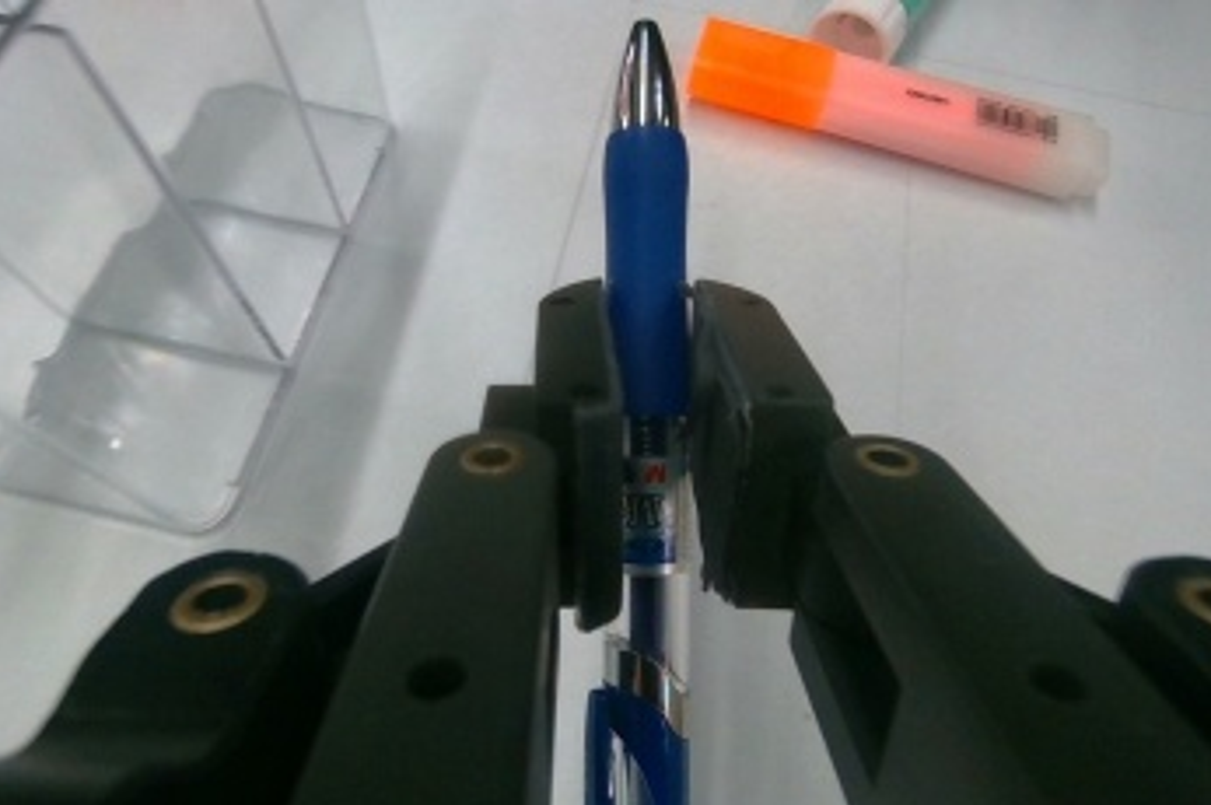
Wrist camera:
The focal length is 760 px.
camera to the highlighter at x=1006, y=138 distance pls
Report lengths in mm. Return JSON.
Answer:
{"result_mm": 208}
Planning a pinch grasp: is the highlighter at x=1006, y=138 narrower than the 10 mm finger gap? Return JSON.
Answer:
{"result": false}
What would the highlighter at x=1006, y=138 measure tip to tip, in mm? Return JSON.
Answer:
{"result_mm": 119}
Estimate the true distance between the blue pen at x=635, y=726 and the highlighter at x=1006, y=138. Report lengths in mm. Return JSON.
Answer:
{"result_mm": 193}
